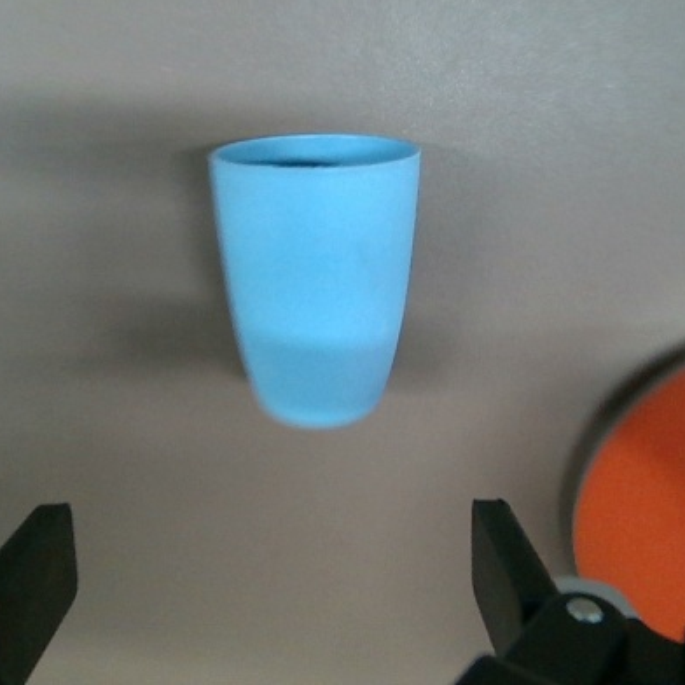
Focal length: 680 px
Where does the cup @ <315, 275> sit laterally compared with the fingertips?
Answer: Right 1 cm.
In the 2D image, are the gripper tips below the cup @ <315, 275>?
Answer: Yes.
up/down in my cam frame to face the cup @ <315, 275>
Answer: Up.
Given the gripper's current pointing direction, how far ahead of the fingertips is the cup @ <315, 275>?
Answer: Approximately 9 cm.
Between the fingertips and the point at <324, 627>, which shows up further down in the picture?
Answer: The point at <324, 627>.
